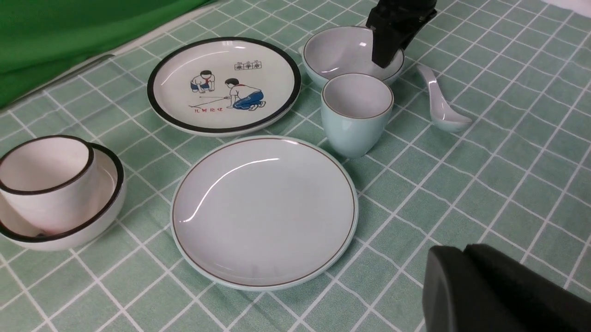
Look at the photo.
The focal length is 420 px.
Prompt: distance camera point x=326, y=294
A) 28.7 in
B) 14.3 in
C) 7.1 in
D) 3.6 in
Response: B

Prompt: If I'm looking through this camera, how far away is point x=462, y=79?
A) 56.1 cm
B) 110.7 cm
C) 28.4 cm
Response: A

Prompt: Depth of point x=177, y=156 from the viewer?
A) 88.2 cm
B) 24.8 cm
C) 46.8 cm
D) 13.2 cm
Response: C

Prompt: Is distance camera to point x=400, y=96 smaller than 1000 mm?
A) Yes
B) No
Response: A

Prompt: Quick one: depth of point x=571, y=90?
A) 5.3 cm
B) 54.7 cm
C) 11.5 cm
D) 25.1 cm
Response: B

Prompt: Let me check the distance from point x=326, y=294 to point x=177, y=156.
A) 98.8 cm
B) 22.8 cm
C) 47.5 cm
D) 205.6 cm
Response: B

